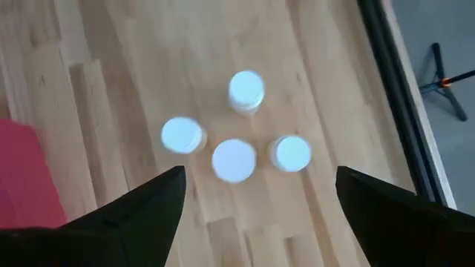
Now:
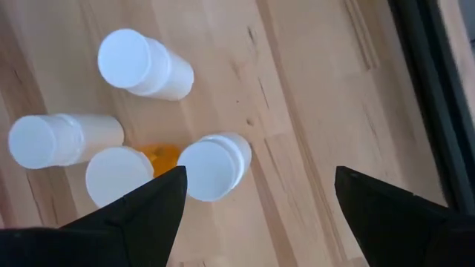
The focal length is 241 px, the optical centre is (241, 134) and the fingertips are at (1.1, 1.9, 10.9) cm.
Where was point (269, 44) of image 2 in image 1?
[309, 83]
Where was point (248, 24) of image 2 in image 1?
[296, 70]
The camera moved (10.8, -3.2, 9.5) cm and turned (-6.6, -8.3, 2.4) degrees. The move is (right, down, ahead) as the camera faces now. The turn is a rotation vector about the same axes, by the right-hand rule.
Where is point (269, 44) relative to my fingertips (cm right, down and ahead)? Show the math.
In image 1: (309, 83)
Lens distortion: small
With the camera's turn undone = (309, 83) rotated by (6.6, 8.3, -2.4) degrees = (349, 46)
Disparity in x = 349 − 269 = 80 px
Pixels from centre = 349 − 241 = 108 px
Depth = (focal length × move right − pixels from centre × move ahead) ÷ disparity = (241 × 10.8 − 108 × 9.5) ÷ 80 = (2602.8 − 1026) ÷ 80 = 1576.8 ÷ 80 = 19.7 cm
Right of the camera = (x − centre x) × depth ÷ focal length = (269 − 241) × 19.7 ÷ 241 = 2.3 cm
Down from the camera = (y − centre y) × depth ÷ focal length = (44 − 134) × 19.7 ÷ 241 = -7.4 cm
From the fingertips = (right, down, depth) − fingertips = (2.3, -7.4, 19.7) − (1.1, 1.9, 10.9) = (1.2, -9.3, 8.8) cm
Is that point where the fingertips would close? no
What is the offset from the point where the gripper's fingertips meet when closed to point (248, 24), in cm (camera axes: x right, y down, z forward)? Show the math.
In image 1: (296, 70)
Lens distortion: small
With the camera's turn undone = (296, 70) rotated by (6.6, 8.3, -2.4) degrees = (334, 32)
Disparity in x = 334 − 248 = 86 px
Pixels from centre = 334 − 241 = 93 px
Depth = (focal length × move right − pixels from centre × move ahead) ÷ disparity = (241 × 10.8 − 93 × 9.5) ÷ 86 = (2602.8 − 883.5) ÷ 86 = 1719.3 ÷ 86 = 20.0 cm
Right of the camera = (x − centre x) × depth ÷ focal length = (248 − 241) × 20.0 ÷ 241 = 0.6 cm
Down from the camera = (y − centre y) × depth ÷ focal length = (24 − 134) × 20.0 ÷ 241 = -9.1 cm
From the fingertips = (right, down, depth) − fingertips = (0.6, -9.1, 20.0) − (1.1, 1.9, 10.9) = (-0.5, -11.0, 9.1) cm
Is that point where the fingertips would close? no
